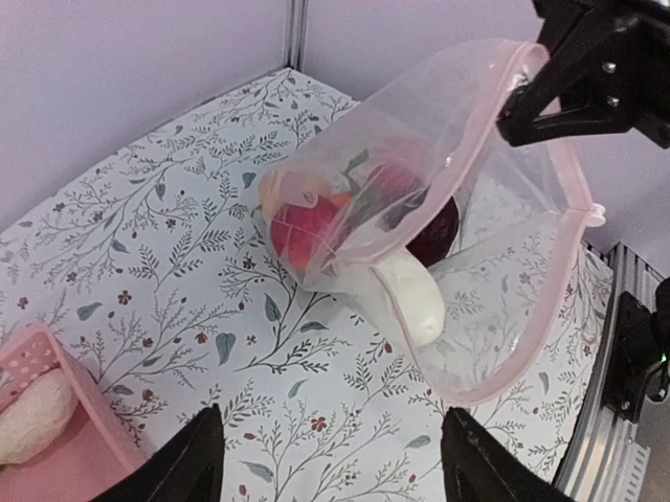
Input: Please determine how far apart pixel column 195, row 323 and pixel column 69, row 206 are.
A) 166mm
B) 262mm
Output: B
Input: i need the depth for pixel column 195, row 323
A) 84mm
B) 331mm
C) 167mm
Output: B
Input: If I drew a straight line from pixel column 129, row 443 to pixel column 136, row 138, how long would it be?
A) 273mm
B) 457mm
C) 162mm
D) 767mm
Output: B
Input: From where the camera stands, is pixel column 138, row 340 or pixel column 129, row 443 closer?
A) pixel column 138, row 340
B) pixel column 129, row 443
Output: B
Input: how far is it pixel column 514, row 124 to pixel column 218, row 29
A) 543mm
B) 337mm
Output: A
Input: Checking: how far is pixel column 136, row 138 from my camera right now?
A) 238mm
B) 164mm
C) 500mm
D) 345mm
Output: C
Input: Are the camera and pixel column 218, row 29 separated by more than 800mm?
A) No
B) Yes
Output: A
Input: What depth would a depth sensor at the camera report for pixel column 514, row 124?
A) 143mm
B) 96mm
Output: A
